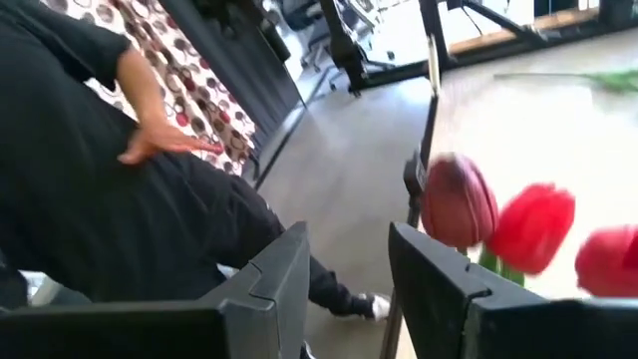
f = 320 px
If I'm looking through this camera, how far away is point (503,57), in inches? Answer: It's 31 in away.
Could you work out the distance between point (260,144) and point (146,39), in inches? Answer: My estimate is 43 in.
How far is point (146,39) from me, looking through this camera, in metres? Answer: Roughly 2.01 m.
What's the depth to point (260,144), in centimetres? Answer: Looks like 274 cm.
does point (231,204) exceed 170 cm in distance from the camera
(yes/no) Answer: no
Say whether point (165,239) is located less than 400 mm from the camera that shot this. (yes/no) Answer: no
